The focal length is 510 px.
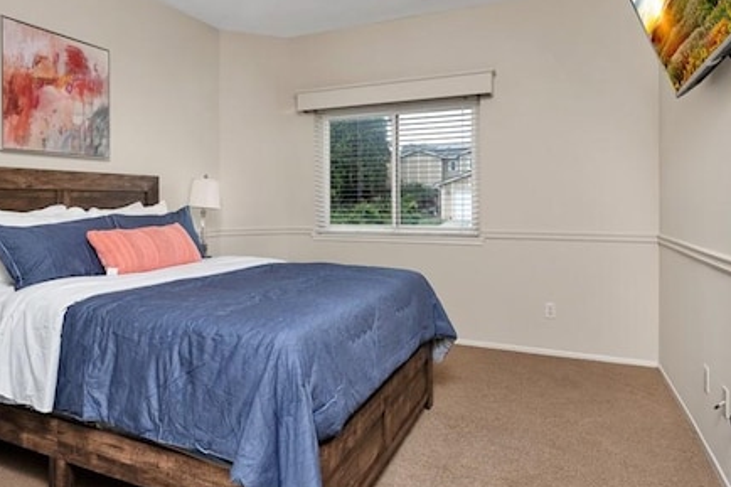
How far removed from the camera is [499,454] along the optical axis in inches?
98.7

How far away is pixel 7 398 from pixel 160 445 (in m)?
0.77

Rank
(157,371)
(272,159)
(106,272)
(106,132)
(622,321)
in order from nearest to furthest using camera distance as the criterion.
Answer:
1. (157,371)
2. (106,272)
3. (106,132)
4. (622,321)
5. (272,159)

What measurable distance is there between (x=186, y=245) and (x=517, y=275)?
258 cm

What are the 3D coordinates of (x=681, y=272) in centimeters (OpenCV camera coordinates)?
(174, 15, 307)

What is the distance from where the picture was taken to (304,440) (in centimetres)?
145

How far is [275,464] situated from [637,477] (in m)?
1.67

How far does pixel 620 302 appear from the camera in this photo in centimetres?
397

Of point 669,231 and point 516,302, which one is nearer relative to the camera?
point 669,231

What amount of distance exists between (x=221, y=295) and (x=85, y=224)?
1123 millimetres

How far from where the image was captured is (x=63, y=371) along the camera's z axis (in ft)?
6.07

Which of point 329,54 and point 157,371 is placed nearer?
point 157,371

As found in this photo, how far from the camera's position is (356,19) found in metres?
4.37

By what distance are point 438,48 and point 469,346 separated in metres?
2.48

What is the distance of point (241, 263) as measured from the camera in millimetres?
3130

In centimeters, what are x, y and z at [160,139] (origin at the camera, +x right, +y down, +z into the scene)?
(-163, -83, 387)

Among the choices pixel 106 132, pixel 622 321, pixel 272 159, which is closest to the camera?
pixel 106 132

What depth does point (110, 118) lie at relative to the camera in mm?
3367

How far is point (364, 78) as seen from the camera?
4.55 m

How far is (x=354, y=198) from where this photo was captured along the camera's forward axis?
15.7 ft

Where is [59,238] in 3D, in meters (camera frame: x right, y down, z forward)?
(-1.55, -0.02, 2.44)

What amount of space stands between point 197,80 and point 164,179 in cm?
98
